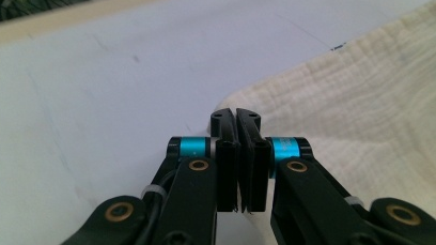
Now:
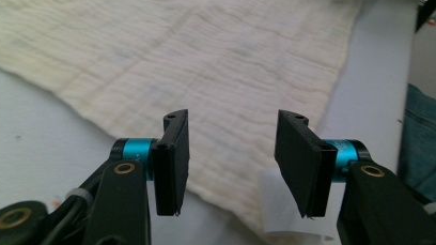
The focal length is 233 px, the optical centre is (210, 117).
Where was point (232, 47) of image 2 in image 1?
out of view
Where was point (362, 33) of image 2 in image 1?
out of view
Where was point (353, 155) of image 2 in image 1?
on the gripper
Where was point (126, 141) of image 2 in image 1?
on the gripper
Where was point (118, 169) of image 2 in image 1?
on the gripper
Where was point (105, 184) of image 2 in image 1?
on the gripper
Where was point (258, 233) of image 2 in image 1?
out of view
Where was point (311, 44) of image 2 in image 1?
out of view
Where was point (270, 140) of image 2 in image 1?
out of view
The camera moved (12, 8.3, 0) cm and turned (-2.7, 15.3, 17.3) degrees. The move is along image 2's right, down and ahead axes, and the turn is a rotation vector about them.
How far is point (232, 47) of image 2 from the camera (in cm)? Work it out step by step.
In image 1: out of view, so can't triangulate
Depth by eye ≈ 19.4 cm
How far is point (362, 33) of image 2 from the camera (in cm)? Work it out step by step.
In image 1: out of view, so can't triangulate
Depth by eye ≈ 22.6 cm
